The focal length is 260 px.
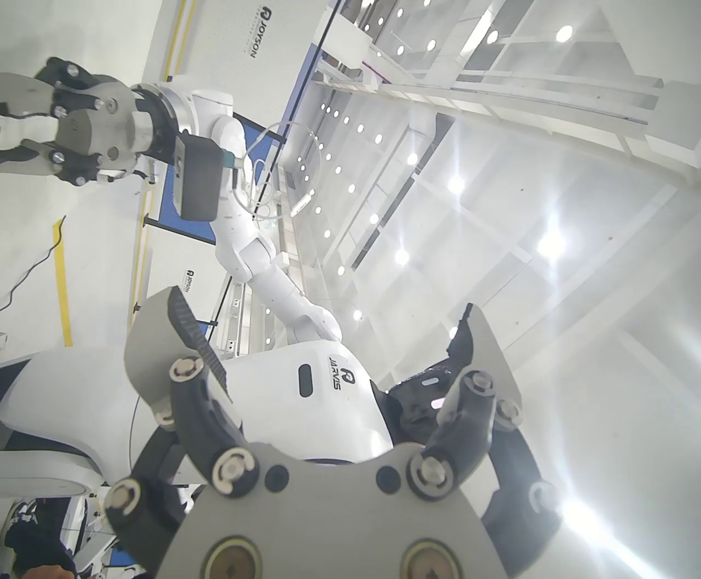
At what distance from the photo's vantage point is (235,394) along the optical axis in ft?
1.44

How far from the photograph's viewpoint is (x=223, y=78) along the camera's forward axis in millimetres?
2309

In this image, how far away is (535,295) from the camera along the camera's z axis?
4045mm

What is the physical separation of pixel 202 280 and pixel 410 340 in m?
3.91

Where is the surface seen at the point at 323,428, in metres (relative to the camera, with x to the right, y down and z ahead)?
(-0.018, 0.212, 0.412)

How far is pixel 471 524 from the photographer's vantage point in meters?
0.05

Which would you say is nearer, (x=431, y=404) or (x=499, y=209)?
(x=431, y=404)

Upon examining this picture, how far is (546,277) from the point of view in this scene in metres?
3.98

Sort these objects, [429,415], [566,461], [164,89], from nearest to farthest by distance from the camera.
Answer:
[164,89] → [429,415] → [566,461]

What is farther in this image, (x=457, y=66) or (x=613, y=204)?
(x=457, y=66)

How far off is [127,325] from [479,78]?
7.42 metres

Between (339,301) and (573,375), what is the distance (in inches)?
188.69

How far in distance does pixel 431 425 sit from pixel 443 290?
16.019 ft

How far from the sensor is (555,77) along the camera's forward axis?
11.755 feet

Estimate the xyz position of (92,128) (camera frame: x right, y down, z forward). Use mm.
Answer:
(-194, -133, 192)

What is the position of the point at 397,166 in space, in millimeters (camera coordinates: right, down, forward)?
(1524, -3118, 6337)

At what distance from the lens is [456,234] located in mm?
4999

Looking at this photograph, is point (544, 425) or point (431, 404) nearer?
point (431, 404)

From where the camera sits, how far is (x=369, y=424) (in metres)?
0.46

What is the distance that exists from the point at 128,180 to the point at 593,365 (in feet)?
19.16

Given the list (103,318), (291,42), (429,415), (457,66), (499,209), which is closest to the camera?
(429,415)

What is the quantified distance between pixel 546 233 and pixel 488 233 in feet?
2.75

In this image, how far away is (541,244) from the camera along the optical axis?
4.07m
